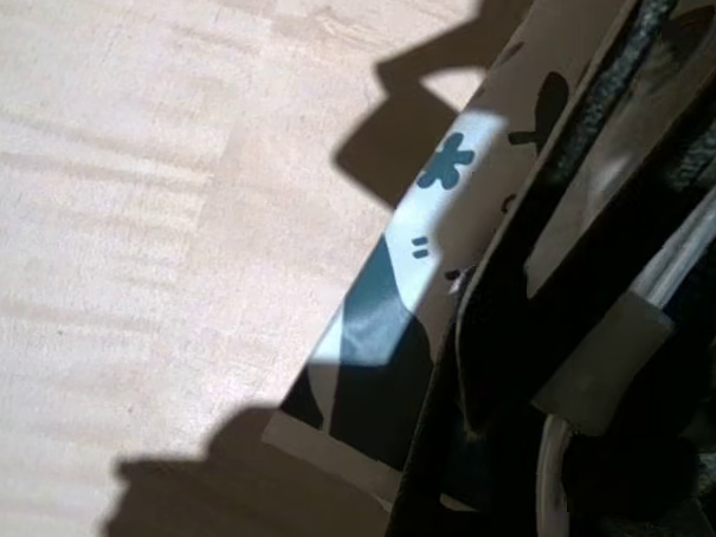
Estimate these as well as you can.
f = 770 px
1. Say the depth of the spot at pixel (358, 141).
22.5 centimetres or so.
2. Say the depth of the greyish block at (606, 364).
6.1 centimetres or so.
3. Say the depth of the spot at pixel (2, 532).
18.9 centimetres or so.
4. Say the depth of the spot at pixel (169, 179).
21.7 centimetres or so.
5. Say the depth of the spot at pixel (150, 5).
22.9 centimetres or so.
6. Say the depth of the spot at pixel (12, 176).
21.2 centimetres or so.
